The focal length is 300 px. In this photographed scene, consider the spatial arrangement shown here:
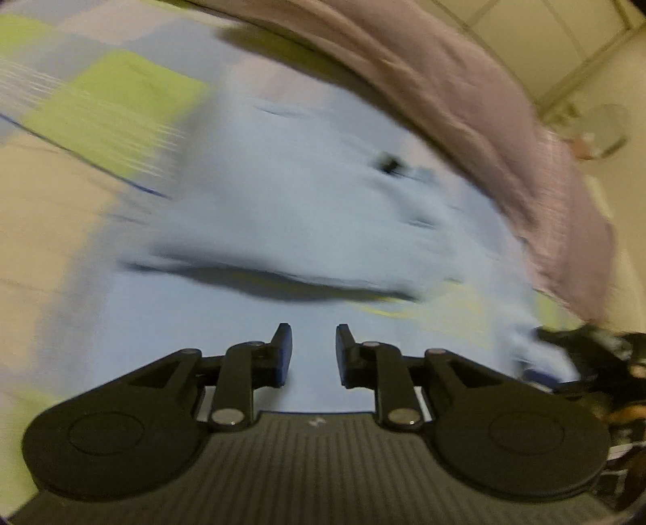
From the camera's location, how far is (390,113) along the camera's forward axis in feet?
1.493

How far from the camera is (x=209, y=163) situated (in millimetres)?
250

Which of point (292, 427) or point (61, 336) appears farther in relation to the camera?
point (61, 336)

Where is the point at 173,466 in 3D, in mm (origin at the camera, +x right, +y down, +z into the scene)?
(-28, 39, 45)

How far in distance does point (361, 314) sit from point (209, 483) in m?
0.229

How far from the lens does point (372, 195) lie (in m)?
0.345

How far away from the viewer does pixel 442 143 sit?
49.7 centimetres

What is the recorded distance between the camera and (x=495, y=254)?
465 millimetres

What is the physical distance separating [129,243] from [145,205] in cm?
3.5

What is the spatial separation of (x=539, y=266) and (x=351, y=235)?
1.851 ft

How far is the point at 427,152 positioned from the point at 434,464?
0.513 m

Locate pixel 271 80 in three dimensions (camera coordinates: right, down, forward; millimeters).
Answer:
(-58, -246, 346)

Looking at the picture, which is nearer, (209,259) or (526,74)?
(209,259)

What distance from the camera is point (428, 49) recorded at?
375mm

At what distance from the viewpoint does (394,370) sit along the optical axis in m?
0.087

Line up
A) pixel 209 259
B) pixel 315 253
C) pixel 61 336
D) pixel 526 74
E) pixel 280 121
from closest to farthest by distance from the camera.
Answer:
pixel 61 336
pixel 209 259
pixel 315 253
pixel 280 121
pixel 526 74

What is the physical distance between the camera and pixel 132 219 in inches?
7.66

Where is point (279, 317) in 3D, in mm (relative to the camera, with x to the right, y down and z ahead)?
(-27, 38, 223)

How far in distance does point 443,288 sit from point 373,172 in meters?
0.168

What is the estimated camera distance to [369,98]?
443 millimetres

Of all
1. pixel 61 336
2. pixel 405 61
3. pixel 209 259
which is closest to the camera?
pixel 61 336

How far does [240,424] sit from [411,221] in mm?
347

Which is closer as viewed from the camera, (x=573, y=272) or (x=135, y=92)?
(x=135, y=92)
